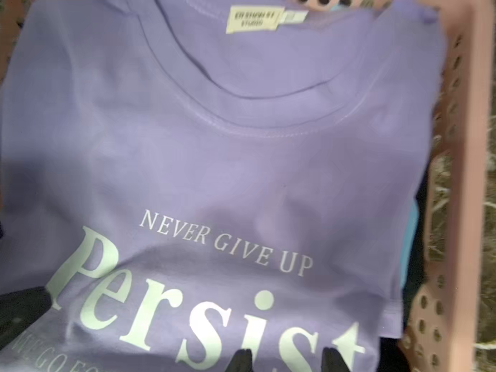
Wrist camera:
Relative to my gripper, is the basket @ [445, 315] on the left or the right?
Answer:
right
Report the distance the basket lies ahead of the fingertips along the gripper's heading. [centimeters] Round it.
Answer:
4
